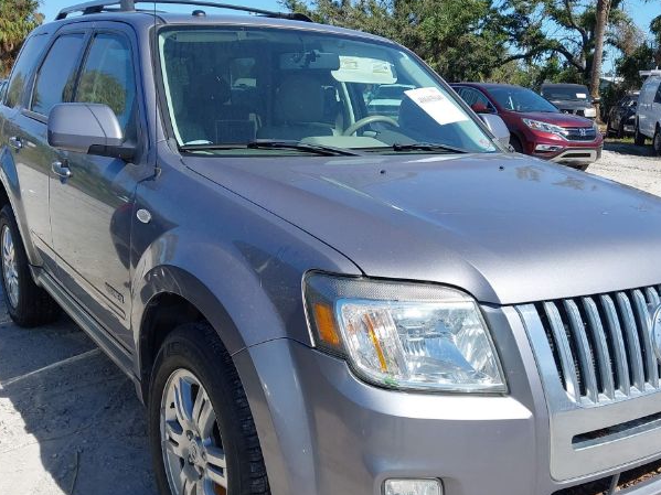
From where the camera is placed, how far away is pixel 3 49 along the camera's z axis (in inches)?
2426

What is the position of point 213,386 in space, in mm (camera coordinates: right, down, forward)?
(-343, 408, 2281)

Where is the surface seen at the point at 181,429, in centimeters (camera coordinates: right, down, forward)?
(-50, 61, 261)

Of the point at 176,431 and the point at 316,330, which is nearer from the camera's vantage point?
the point at 316,330

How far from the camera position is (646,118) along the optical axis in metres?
20.0

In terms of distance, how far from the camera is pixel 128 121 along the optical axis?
3.18 meters

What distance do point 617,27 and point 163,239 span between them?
1509 inches

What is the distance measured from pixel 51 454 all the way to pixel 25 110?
2.25 m

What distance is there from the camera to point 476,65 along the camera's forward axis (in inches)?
1515

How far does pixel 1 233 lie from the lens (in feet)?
17.4

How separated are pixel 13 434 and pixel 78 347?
1169 millimetres

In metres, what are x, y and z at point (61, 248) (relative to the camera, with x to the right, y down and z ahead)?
(-1.35, 0.01, 3.92)

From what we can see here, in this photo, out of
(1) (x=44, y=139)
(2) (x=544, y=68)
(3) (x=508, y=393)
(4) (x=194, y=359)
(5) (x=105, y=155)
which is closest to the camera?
(3) (x=508, y=393)

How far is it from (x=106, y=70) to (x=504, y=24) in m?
37.4

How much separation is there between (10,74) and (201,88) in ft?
9.54

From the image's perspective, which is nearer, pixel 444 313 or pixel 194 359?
pixel 444 313

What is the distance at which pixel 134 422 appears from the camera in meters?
3.74

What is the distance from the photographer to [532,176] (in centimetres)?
301

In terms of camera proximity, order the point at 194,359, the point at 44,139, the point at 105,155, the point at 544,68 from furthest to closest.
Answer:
the point at 544,68
the point at 44,139
the point at 105,155
the point at 194,359

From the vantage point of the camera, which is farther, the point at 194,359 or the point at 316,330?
the point at 194,359

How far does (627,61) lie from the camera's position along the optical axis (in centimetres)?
3552

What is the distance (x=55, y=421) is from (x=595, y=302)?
2.72m

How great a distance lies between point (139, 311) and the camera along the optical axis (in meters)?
2.80
